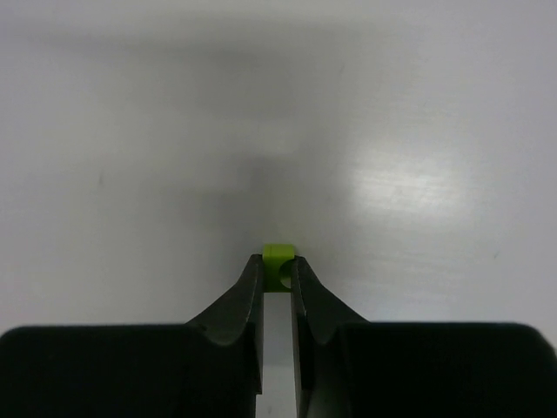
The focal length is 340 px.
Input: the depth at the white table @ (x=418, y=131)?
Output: 0.138 m.
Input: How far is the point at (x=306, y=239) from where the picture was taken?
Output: 0.150 m.
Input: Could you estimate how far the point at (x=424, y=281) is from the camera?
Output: 0.150 m.
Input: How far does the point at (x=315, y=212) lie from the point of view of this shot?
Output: 0.147 m.
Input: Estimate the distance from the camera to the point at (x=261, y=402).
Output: 0.168 m.
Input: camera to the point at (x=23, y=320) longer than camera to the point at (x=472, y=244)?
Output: Yes.
